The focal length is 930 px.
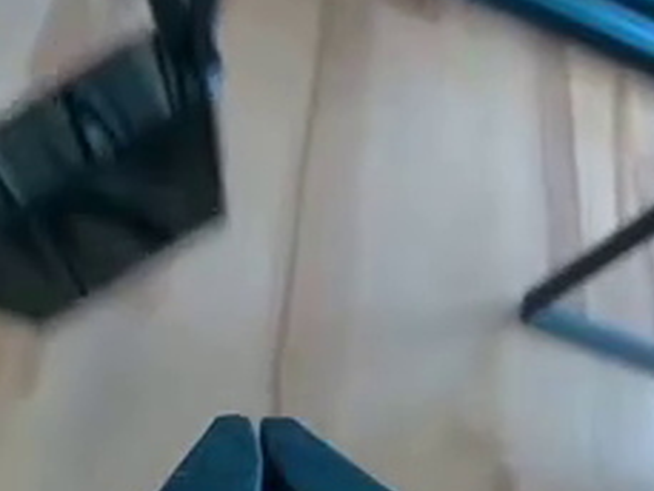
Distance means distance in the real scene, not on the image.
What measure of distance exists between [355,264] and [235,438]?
0.353 metres

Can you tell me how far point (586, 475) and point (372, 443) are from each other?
11.4 cm

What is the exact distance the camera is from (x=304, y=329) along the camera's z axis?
41.7cm

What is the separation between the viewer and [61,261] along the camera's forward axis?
0.693ft

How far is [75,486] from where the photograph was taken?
0.332 m

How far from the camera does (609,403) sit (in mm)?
480

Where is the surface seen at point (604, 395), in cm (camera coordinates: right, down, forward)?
(13.5, 7.5, 48.2)

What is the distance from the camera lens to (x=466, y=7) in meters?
0.593

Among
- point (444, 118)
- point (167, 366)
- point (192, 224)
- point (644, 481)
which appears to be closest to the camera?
point (192, 224)

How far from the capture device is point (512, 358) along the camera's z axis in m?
0.466

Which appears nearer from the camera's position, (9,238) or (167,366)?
(9,238)

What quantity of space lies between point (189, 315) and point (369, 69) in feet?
0.652

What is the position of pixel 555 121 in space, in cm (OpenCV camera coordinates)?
(13.0, -7.1, 57.6)

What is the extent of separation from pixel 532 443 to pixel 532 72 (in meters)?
0.244

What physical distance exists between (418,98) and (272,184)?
0.395 feet

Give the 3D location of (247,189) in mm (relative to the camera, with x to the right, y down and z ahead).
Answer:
(-39, -26, 442)

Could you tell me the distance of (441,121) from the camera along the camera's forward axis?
1.735 feet

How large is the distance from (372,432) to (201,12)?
0.225 m

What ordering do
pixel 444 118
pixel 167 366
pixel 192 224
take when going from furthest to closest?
pixel 444 118 > pixel 167 366 > pixel 192 224

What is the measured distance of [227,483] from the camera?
84 mm

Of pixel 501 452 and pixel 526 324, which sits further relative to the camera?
pixel 526 324

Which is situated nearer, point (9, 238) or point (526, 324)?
point (9, 238)

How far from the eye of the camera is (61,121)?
0.219m
